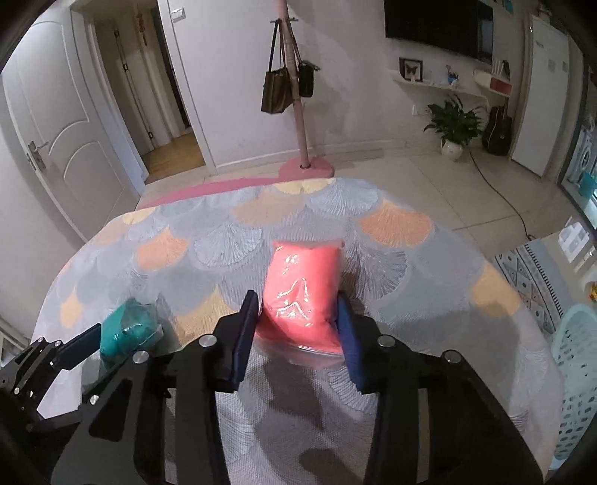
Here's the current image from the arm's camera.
Estimate depth: the point at (289, 435). Measure in m. No need to be exact. Number only.

0.09

depth of the point at (445, 290)
Measure in m. No need to be exact. Number only.

0.12

Note to self: check how much farther the point at (318, 118) is from the camera than the point at (309, 210). Measure in m. No need to be exact. Number only.

1.26

Depth estimate for the point at (482, 154), please. Measure in m. No need to be exact. Number only.

1.53

I'd like the distance from the camera to the point at (297, 318). Measure in m. No need to be exact. Number only.

0.10

